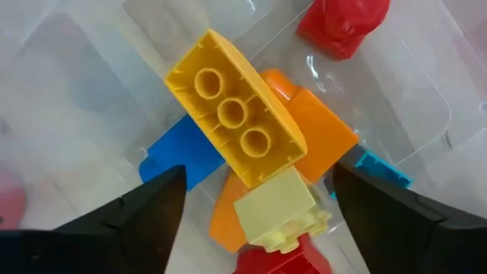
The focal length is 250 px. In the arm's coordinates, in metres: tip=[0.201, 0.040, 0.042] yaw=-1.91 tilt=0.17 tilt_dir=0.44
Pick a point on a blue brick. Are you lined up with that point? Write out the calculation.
Blue brick: pixel (186, 145)
Spot straight below the gripper: (266, 177)
Error right in the image ≈ -0.043 m
Error up in the image ≈ 0.008 m
Image right, in the arm's axes = (cos(yaw), sin(yaw)) = (cos(-1.91), sin(-1.91)) = (-0.333, -0.943)
Image up, in the arm's axes = (-sin(yaw), cos(yaw)) = (0.943, -0.333)
Move = error right · image right + error up · image up = -0.043 · (-0.333, -0.943) + 0.008 · (0.943, -0.333) = (0.022, 0.038) m
New position = tip + move = (0.201, 0.040) + (0.022, 0.038) = (0.223, 0.078) m
Length of the move = √(0.022² + 0.038²) = 0.044 m
Lined up (within 0.02 m)? 0.044 ≥ 0.02, so no
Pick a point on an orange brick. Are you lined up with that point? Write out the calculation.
Orange brick: pixel (316, 125)
Spot straight below the gripper: (266, 177)
Error right in the image ≈ 0.023 m
Error up in the image ≈ 0.020 m
Image right, in the arm's axes = (cos(yaw), sin(yaw)) = (cos(-1.91), sin(-1.91)) = (-0.333, -0.943)
Image up, in the arm's axes = (-sin(yaw), cos(yaw)) = (0.943, -0.333)
Move = error right · image right + error up · image up = 0.023 · (-0.333, -0.943) + 0.020 · (0.943, -0.333) = (0.011, -0.028) m
New position = tip + move = (0.201, 0.040) + (0.011, -0.028) = (0.212, 0.012) m
Length of the move = √(0.011² + (-0.028)²) = 0.030 m
Lined up (within 0.02 m)? 0.030 ≥ 0.02, so no
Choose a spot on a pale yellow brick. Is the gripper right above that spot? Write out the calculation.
Pale yellow brick: pixel (281, 209)
Spot straight below the gripper: (266, 177)
Error right in the image ≈ 0.006 m
Error up in the image ≈ -0.012 m
Image right, in the arm's axes = (cos(yaw), sin(yaw)) = (cos(-1.91), sin(-1.91)) = (-0.333, -0.943)
Image up, in the arm's axes = (-sin(yaw), cos(yaw)) = (0.943, -0.333)
Move = error right · image right + error up · image up = 0.006 · (-0.333, -0.943) + (-0.012) · (0.943, -0.333) = (-0.013, -0.002) m
New position = tip + move = (0.201, 0.040) + (-0.013, -0.002) = (0.188, 0.038) m
Length of the move = √((-0.013)² + (-0.002)²) = 0.013 m
Lined up (within 0.02 m)? 0.013 < 0.02, so yes
